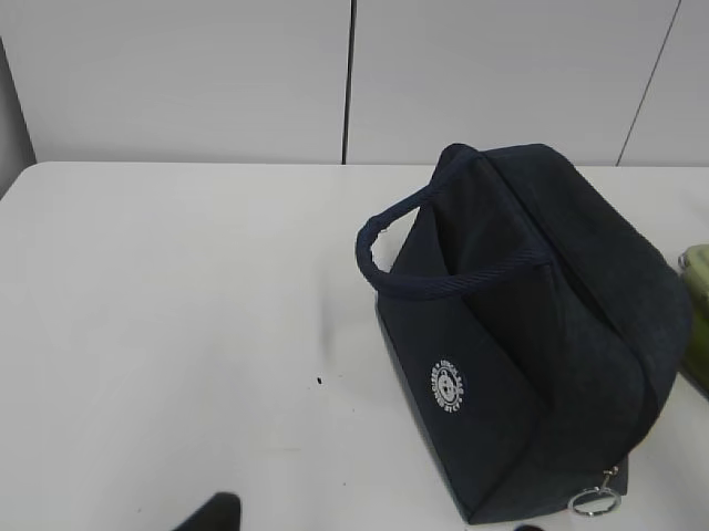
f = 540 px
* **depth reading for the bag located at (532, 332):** 30 centimetres
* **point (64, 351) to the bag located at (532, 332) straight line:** 35 centimetres
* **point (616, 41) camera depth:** 61 centimetres
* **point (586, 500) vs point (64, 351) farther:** point (64, 351)
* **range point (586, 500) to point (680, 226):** 40 centimetres
